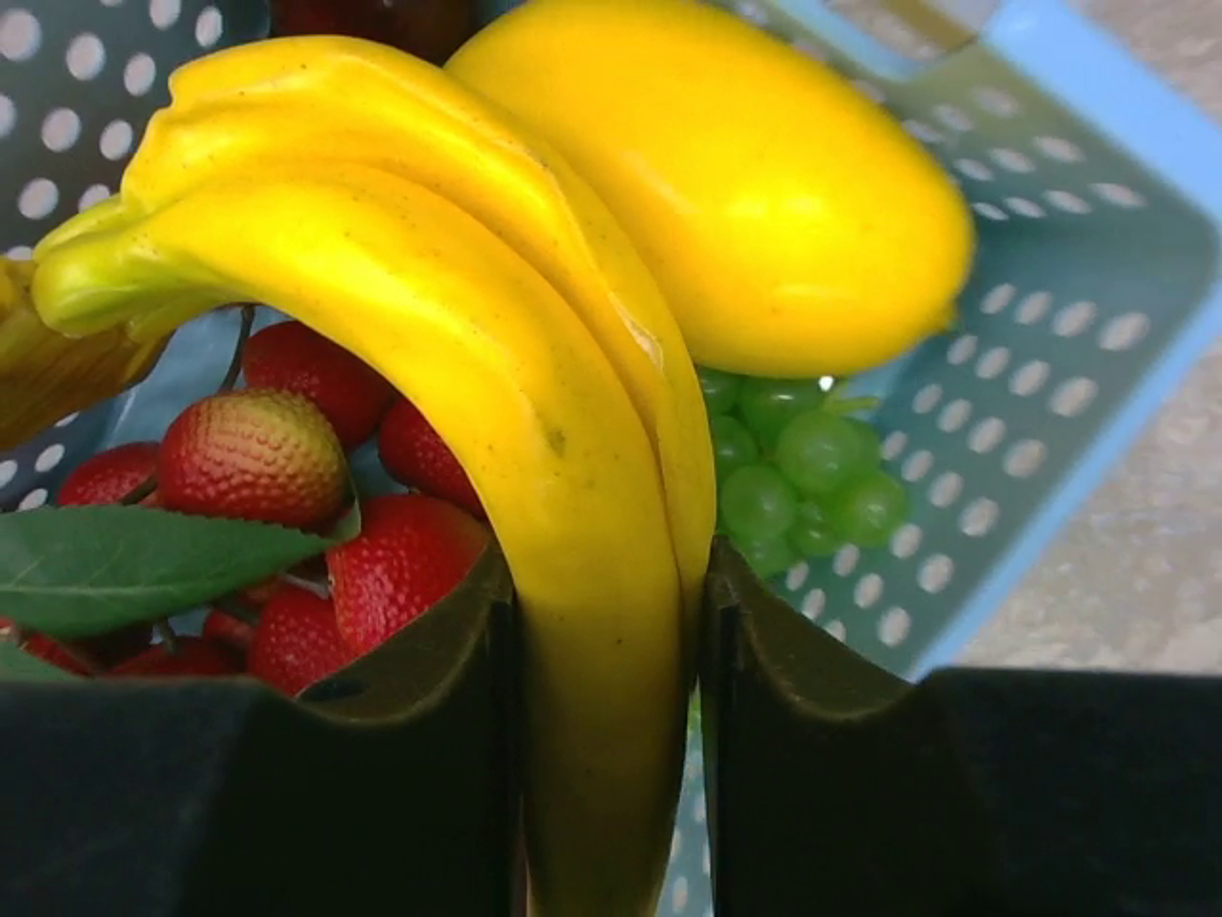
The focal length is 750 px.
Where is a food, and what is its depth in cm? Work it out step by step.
Location: (252, 453)
Edges: (163, 442), (347, 466)
Size in pixels = √((347 − 163)² + (466 − 442)²) = 186 px
Actual size ≈ 3.6 cm
Depth = focal length × actual size ÷ size in pixels = 750 × 3.6 ÷ 186 = 14.5 cm
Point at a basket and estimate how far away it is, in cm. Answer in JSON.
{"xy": [1089, 176], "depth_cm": 13.4}
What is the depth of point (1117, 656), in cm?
24.7
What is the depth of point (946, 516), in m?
0.164
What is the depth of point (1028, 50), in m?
0.115
